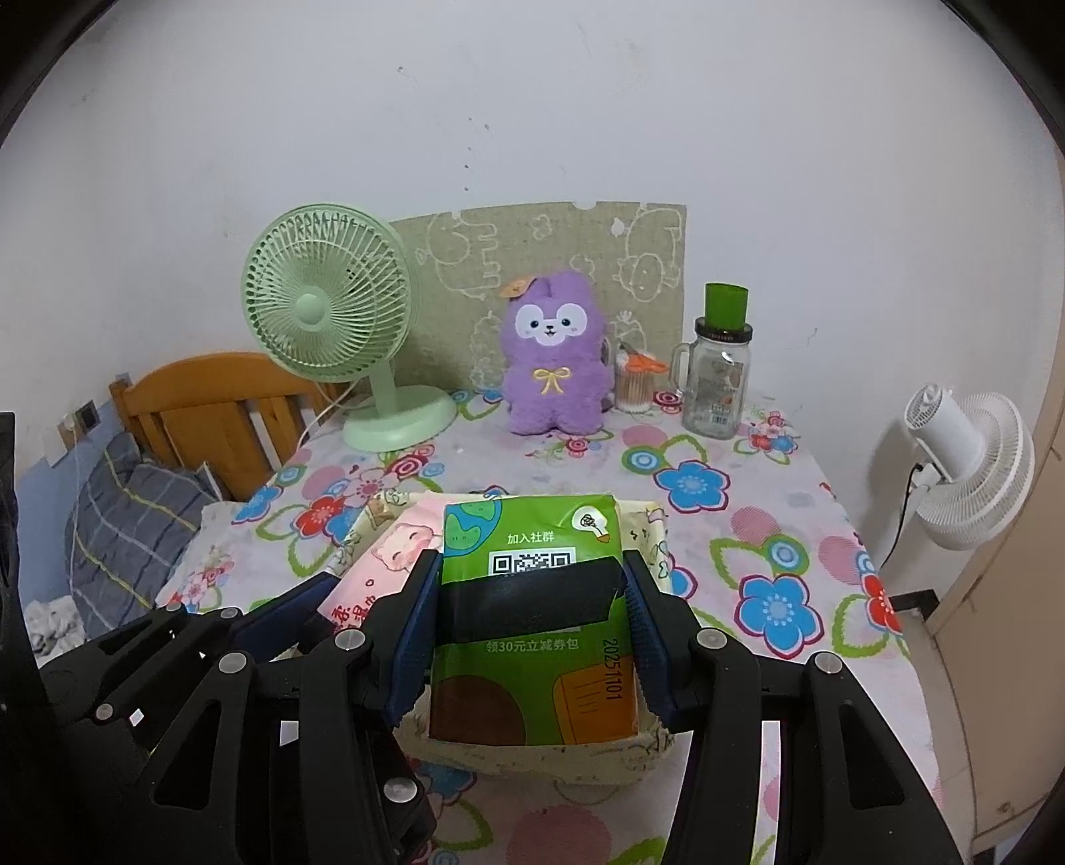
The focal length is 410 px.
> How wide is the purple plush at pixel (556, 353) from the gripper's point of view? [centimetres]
around 12.6 cm
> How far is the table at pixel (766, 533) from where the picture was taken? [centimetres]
around 33.8 cm
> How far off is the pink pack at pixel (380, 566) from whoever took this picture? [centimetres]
around 14.1 cm
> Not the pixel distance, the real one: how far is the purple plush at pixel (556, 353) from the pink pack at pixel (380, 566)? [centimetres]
around 38.8 cm
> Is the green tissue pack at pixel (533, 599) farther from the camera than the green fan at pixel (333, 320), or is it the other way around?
the green fan
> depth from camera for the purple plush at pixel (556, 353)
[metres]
around 0.482 m
